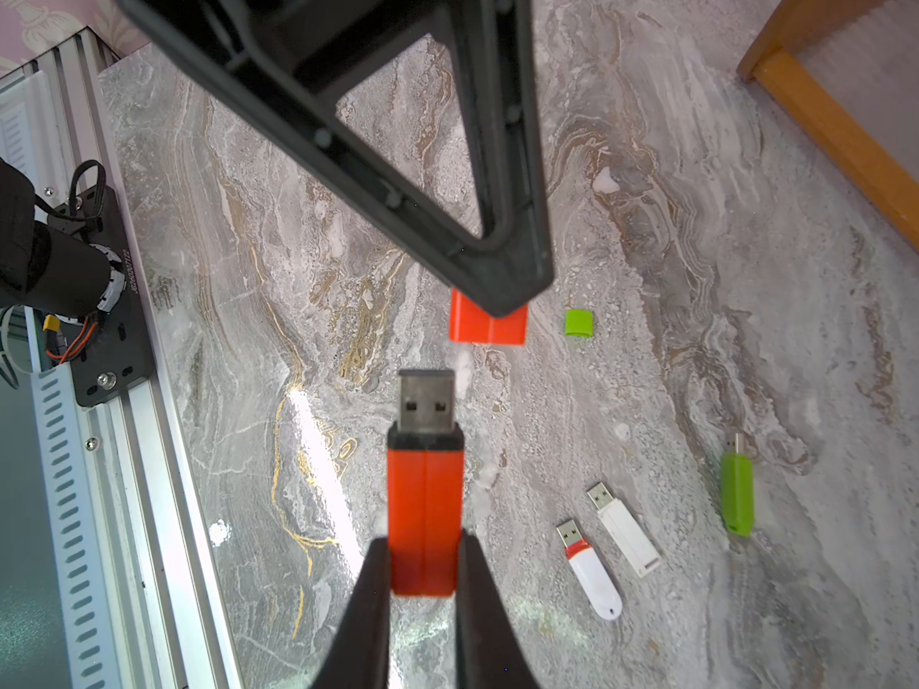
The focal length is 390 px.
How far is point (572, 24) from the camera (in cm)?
33.7
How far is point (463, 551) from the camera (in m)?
0.079
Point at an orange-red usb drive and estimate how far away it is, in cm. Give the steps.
Pixel: (424, 436)
Endpoints: (388, 482), (462, 482)
Apparent size = 462 − 388 = 74 px
Real size ≈ 1.5 cm
Distance from the camera = focal length × real size / apparent size = 390 × 1.5 / 74 = 7.9 cm
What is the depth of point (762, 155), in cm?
28.7
